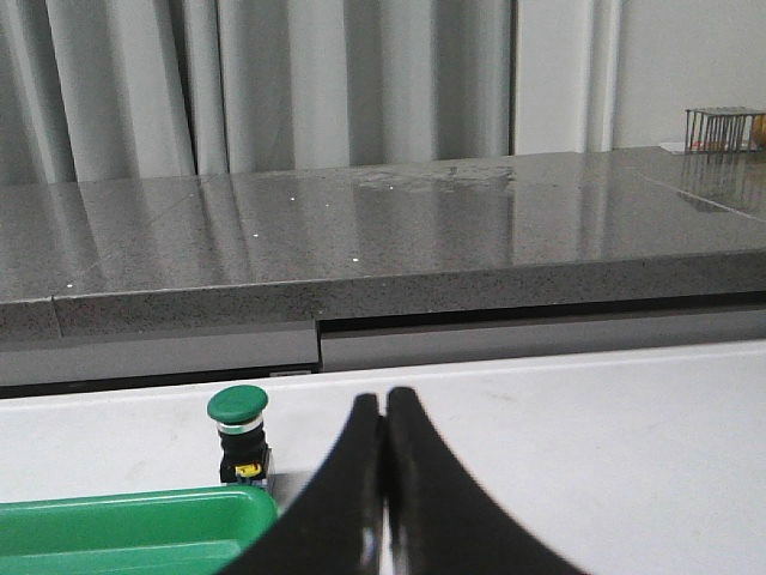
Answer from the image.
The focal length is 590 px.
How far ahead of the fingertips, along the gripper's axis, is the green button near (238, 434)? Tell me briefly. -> 21.8 cm in the pointing direction.
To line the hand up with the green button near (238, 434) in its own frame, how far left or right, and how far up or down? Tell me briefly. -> The gripper should go 9.4 cm left and 15.6 cm down.
